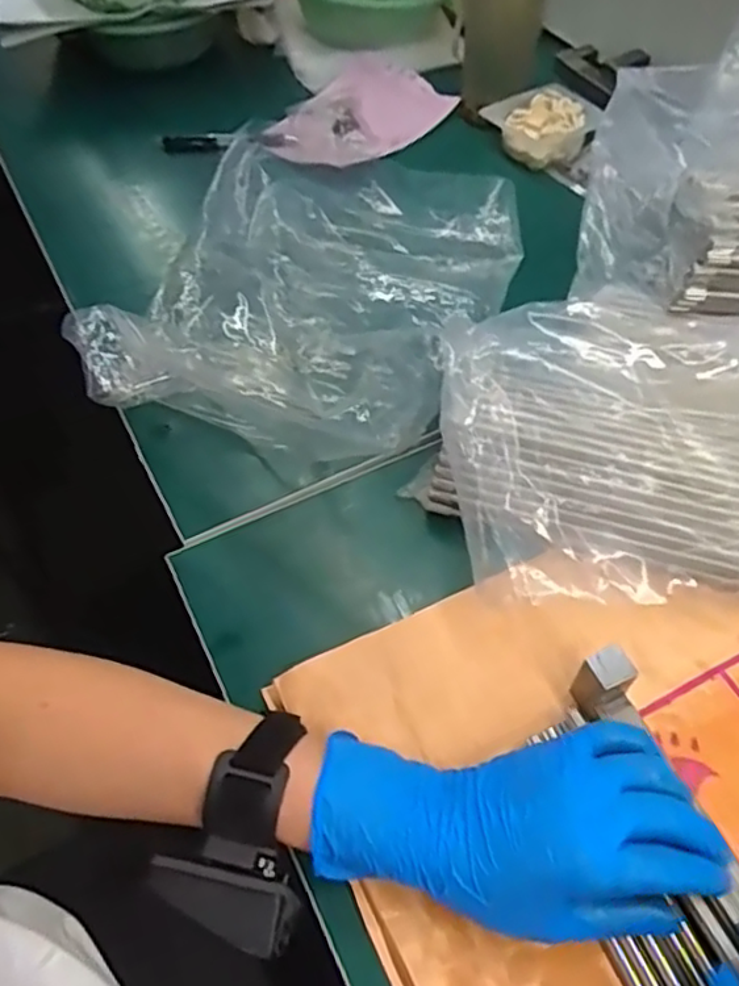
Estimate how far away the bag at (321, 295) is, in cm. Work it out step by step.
Edges: (64, 318), (440, 390)
Real span ≈ 29.8 cm
Apparent span = √((440 - 64)² + (390 - 318)²) = 383 px
Focal length ≈ 750 px
Distance from the camera = focal length × real span / apparent span = 750 × 29.8 / 383 = 58.4 cm
